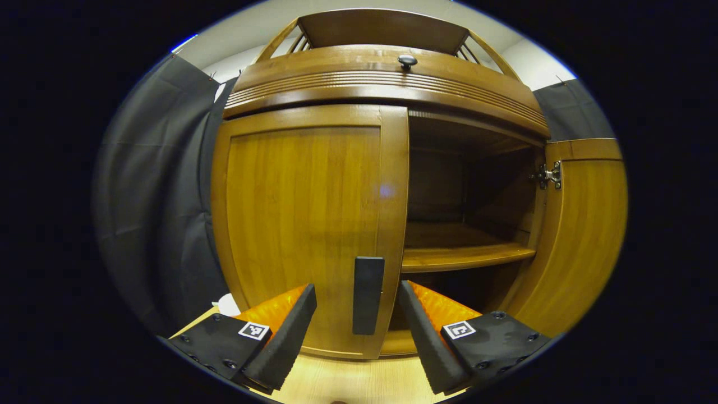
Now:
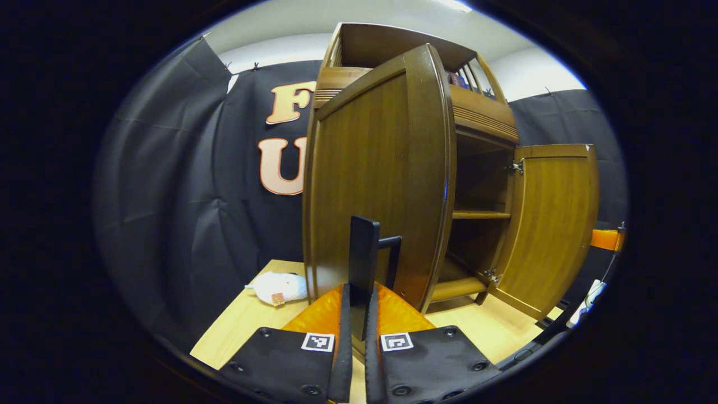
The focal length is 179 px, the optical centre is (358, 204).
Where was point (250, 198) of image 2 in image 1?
hidden
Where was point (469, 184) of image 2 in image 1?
[481, 199]
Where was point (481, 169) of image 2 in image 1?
[497, 178]
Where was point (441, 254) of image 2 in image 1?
moved
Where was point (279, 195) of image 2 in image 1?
hidden
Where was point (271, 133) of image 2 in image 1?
hidden
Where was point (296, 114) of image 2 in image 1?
hidden
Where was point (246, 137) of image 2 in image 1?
hidden
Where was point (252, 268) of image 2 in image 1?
hidden
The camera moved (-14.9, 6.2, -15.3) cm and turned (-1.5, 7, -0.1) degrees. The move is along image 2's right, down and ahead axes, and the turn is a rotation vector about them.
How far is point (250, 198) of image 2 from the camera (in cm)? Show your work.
Match in image 1: hidden, so can't triangulate
Depth by eye ≈ 84.9 cm
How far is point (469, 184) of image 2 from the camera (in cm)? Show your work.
Match in image 1: (481, 199)
Lens distortion: too large to triangulate
Depth by eye ≈ 61.1 cm
